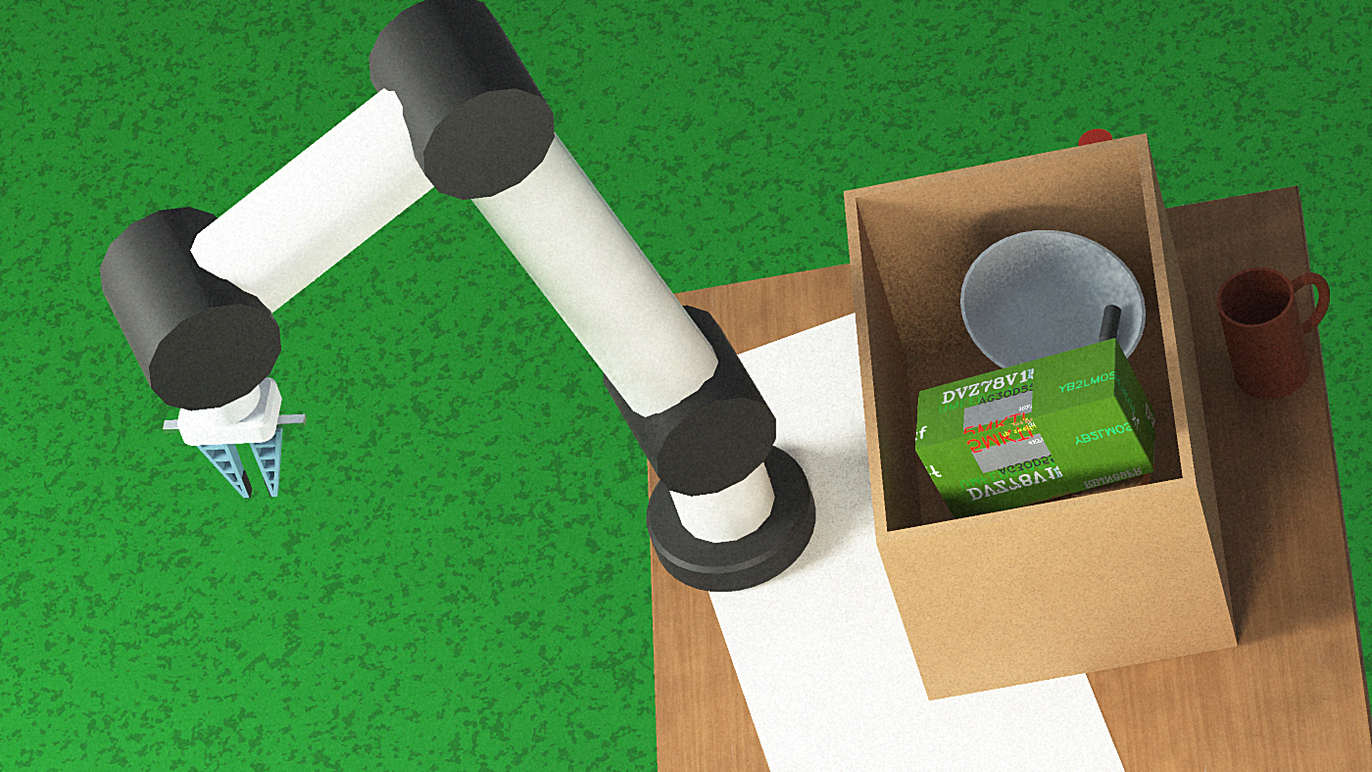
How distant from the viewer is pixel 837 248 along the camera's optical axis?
6.13 metres

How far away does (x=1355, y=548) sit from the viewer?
18.708ft

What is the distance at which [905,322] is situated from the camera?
4.73m

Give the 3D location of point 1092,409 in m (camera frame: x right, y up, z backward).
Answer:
(0.323, -0.018, -4.340)

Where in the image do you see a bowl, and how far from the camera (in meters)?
[1048, 297], 4.579 meters

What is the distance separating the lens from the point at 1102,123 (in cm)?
615.2

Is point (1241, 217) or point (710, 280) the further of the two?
point (710, 280)

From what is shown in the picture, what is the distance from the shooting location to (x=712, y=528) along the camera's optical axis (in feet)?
15.18

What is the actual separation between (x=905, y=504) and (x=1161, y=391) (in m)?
0.28

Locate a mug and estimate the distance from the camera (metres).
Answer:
[1268,329], 4.578 metres

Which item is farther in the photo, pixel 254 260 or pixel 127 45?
pixel 127 45

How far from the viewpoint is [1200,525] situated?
4369 millimetres

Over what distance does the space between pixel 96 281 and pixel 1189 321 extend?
2.00m

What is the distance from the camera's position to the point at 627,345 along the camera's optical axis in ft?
14.51

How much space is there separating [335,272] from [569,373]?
34.6cm

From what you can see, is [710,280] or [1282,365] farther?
[710,280]

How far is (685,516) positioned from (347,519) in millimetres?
1454

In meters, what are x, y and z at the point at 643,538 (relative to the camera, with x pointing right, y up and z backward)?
(-0.046, -0.166, -5.929)

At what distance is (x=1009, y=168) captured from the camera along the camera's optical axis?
458.4cm
